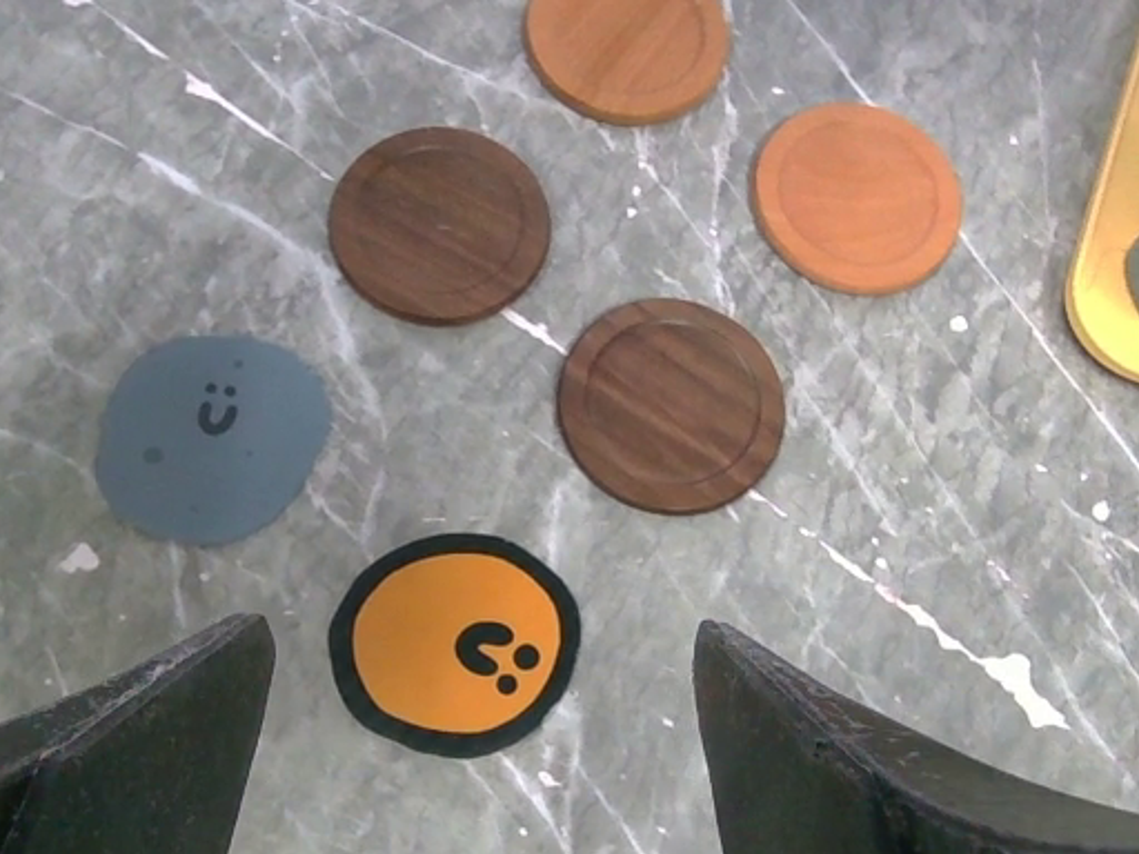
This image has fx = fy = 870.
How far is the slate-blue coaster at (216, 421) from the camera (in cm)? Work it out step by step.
Real size ≈ 8.3 cm
Opposite edges: (104, 422), (317, 457)
Size in pixels = sqrt((317 - 104)^2 + (457 - 422)^2) = 216 px
Depth = focal length * real size / size in pixels = 870 * 8.3 / 216 = 33.4 cm
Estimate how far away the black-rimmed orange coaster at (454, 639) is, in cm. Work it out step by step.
Real size ≈ 8.7 cm
Opposite edges: (345, 596), (564, 689)
Size in pixels = sqrt((564 - 345)^2 + (689 - 596)^2) = 238 px
Depth = focal length * real size / size in pixels = 870 * 8.7 / 238 = 31.8 cm
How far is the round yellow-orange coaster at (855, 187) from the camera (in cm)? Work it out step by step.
Real size ≈ 9.1 cm
Opposite edges: (753, 199), (959, 199)
Size in pixels = 959 - 753 = 206 px
Depth = focal length * real size / size in pixels = 870 * 9.1 / 206 = 38.4 cm
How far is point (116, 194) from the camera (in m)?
0.356
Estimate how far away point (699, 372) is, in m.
0.345
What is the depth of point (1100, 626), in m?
0.338
